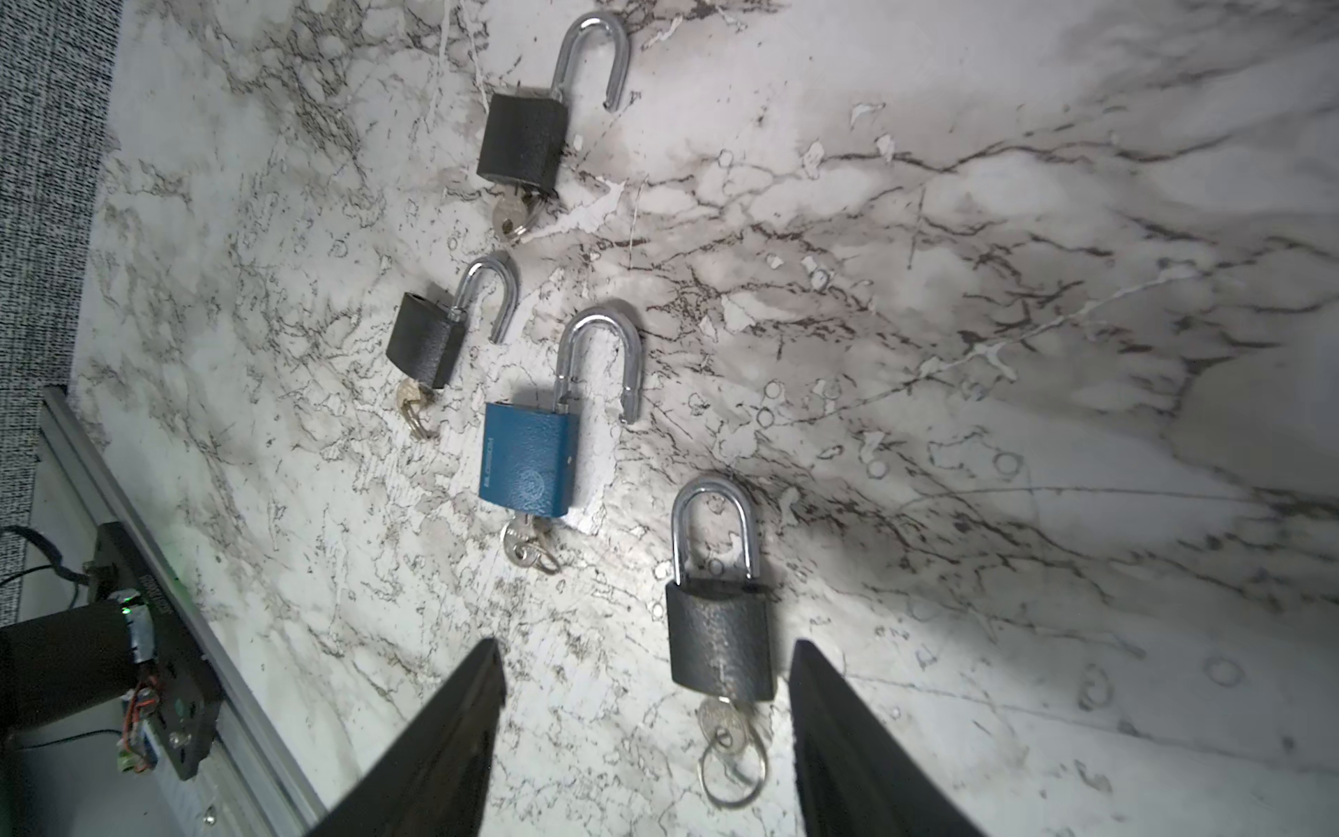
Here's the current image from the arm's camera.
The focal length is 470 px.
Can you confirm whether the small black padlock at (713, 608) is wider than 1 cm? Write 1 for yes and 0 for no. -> 1
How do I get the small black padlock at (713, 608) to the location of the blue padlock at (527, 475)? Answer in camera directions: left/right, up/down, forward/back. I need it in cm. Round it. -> Left 6 cm, up 3 cm, forward 3 cm.
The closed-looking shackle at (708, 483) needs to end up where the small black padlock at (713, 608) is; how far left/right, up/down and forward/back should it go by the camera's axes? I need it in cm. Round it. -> Right 0 cm, down 3 cm, back 1 cm.
